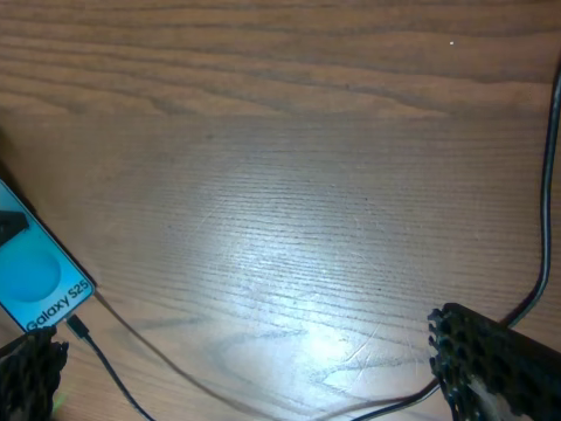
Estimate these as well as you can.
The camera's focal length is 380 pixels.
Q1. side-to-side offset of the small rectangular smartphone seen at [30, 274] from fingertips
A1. My estimate is 7 in to the left.

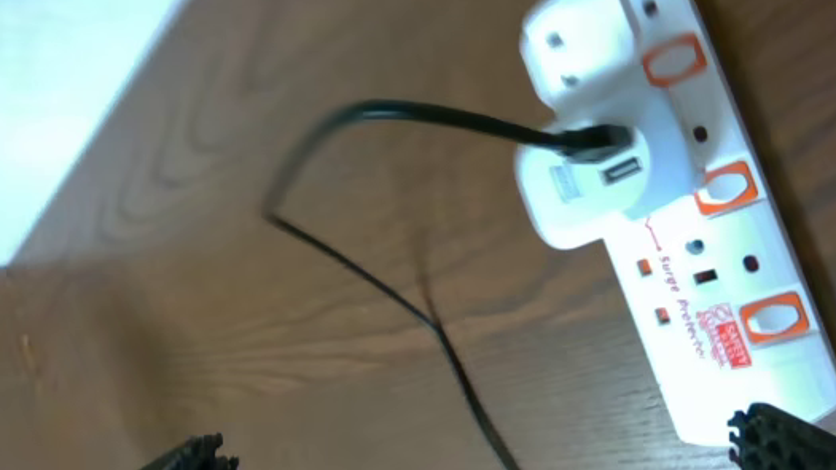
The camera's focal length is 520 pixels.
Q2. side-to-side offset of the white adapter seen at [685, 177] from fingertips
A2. My estimate is 3 in to the right.

